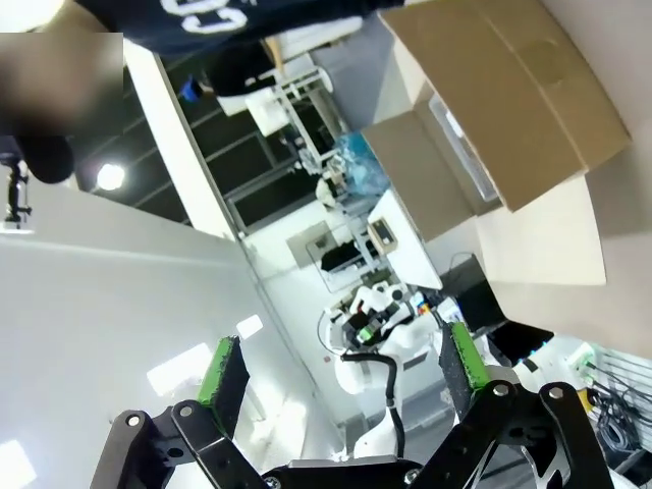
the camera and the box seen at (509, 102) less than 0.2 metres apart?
no
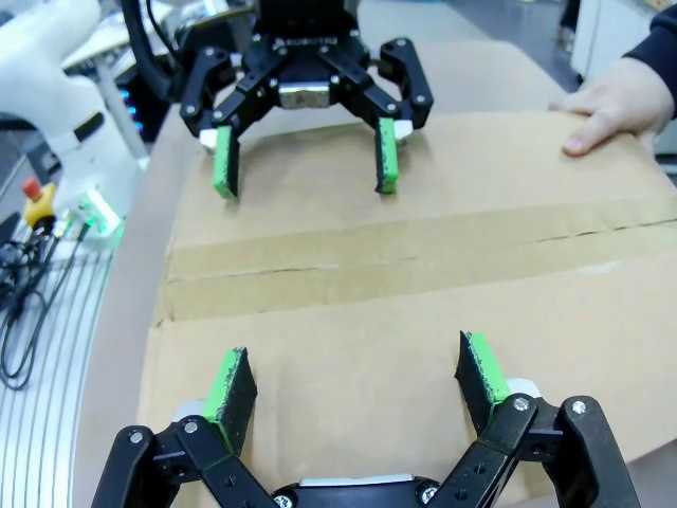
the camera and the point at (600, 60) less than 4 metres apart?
yes
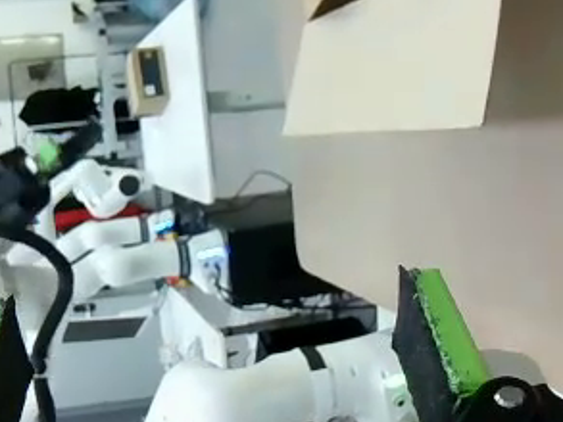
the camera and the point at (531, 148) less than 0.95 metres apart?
yes
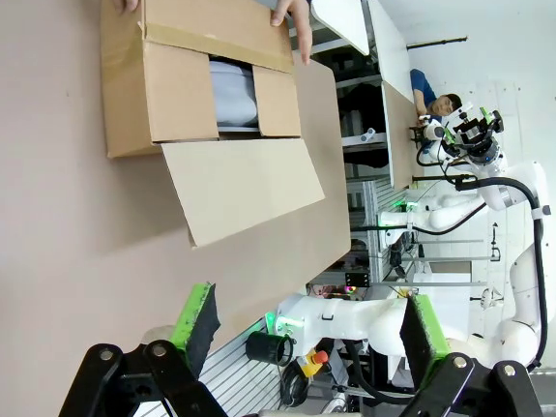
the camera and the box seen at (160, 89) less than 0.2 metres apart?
no
